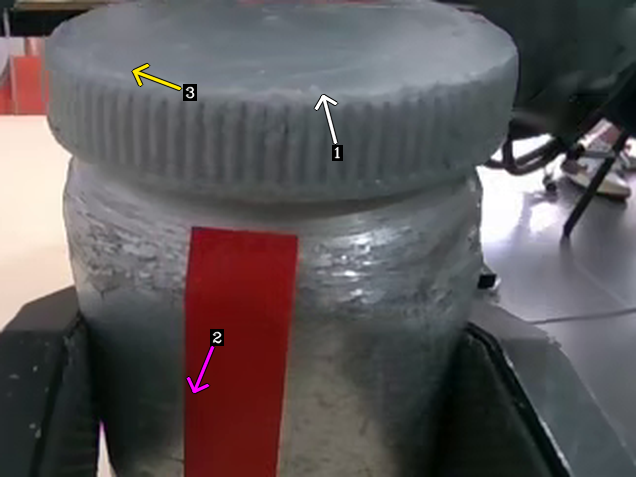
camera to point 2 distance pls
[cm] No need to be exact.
7 cm.
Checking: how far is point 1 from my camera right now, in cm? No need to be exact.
6 cm.
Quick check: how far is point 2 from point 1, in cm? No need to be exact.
3 cm.
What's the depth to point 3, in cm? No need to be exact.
7 cm.
